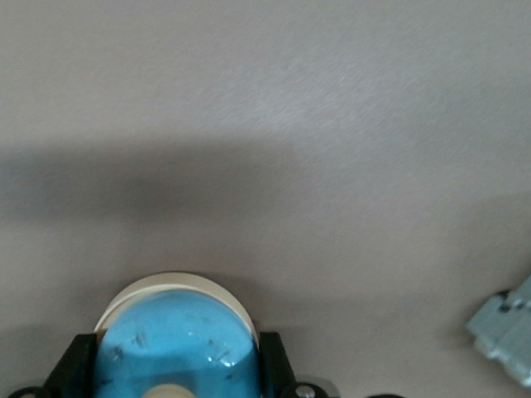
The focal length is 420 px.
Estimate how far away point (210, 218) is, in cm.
16.0
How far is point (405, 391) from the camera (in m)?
0.165
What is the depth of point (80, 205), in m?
0.161
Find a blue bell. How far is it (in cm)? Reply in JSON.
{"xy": [177, 370], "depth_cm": 12.6}
